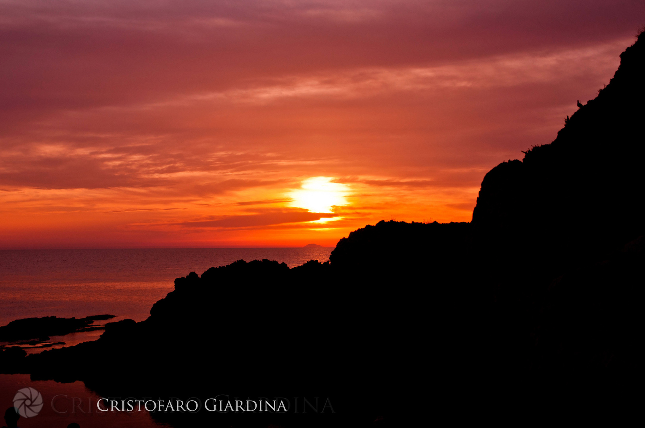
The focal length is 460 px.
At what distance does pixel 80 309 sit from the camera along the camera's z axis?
77688 mm

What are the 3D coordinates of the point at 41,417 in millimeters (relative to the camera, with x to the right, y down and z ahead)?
(-16578, 12022, 27344)

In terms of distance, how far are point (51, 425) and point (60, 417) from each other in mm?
1520

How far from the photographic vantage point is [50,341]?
50.1 meters

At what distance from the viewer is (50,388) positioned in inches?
1300

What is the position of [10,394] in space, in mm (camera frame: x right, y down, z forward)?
(-21191, 12300, 31531)

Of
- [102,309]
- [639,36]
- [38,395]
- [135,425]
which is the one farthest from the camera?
[102,309]

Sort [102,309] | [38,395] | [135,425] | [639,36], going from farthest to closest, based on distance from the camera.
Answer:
[102,309]
[38,395]
[135,425]
[639,36]

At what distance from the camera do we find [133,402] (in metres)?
29.9

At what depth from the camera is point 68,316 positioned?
70.9 metres

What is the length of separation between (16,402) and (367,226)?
25.0 metres

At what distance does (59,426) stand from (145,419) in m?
4.62

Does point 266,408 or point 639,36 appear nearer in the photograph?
point 639,36

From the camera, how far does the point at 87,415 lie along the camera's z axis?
2786cm

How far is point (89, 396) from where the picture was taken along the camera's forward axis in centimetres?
3147

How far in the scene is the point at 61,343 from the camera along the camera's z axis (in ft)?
161

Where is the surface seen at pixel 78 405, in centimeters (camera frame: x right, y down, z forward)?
(-1556, 1220, 2958)

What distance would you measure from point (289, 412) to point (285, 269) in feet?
35.2

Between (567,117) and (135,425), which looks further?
(135,425)

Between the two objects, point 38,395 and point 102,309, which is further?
point 102,309

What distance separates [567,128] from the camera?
2041 centimetres

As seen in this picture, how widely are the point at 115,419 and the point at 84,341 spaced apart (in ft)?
89.8

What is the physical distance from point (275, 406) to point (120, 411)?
392 inches
